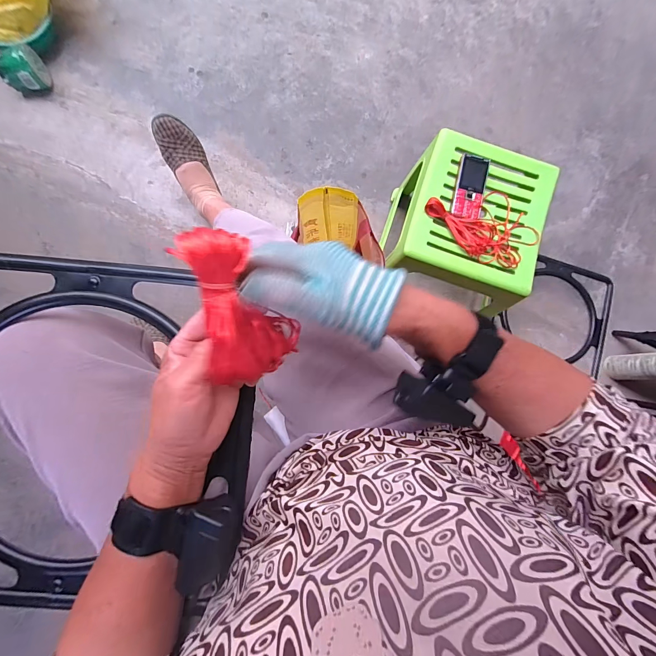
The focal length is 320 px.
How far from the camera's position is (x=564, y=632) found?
0.145 metres

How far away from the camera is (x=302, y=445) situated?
0.342 meters

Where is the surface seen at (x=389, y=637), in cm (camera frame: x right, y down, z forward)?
(3.1, 15.6, 16.2)

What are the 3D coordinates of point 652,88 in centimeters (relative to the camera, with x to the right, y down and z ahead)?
(93.1, -68.7, 91.9)

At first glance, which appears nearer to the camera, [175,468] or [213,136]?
[175,468]

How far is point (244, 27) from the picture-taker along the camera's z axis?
35.52 inches

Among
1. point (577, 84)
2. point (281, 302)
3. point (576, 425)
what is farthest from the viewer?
point (577, 84)

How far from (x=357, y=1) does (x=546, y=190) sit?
2.656 feet

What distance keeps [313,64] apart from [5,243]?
0.935 metres

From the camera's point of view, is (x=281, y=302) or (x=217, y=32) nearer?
(x=281, y=302)

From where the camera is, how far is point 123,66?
0.880 meters

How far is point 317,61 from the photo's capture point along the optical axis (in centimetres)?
89.8

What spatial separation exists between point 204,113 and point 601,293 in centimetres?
118.6

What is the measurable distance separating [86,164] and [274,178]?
0.494 metres

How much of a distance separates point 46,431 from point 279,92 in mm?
967

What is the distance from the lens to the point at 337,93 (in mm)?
893

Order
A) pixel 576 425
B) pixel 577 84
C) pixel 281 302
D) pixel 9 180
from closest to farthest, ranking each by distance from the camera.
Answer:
pixel 281 302, pixel 576 425, pixel 9 180, pixel 577 84

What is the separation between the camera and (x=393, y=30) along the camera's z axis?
0.915m

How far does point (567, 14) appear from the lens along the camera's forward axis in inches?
36.81

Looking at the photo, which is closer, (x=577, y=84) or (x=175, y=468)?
(x=175, y=468)

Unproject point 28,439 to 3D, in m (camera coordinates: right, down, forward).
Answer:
(-0.274, 0.102, 0.293)

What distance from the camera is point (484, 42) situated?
0.915 meters

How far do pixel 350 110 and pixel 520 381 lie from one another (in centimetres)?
91.5
